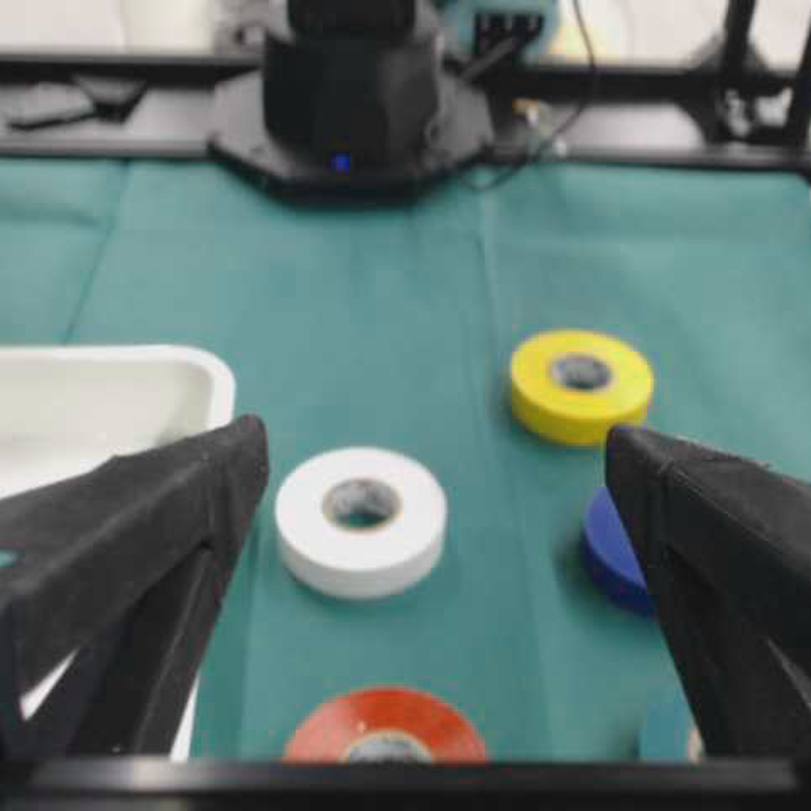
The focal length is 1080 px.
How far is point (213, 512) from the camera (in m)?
0.141
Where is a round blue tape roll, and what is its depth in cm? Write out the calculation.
Pixel: (612, 566)
Opposite edges: (590, 507), (629, 608)
Apparent size = √((629 - 590)² + (608 - 507)²) = 108 px
Real size ≈ 4.9 cm
Depth = focal length · real size / apparent size = 1080 · 4.9 / 108 = 49.0 cm
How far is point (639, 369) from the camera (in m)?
0.568
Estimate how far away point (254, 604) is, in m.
0.458
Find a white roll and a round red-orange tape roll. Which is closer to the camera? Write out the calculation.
White roll: at (360, 511), depth ≈ 50.5 cm
Round red-orange tape roll: at (384, 725), depth ≈ 39.4 cm
Comparison: 39.4 < 50.5
Closer to the camera: round red-orange tape roll
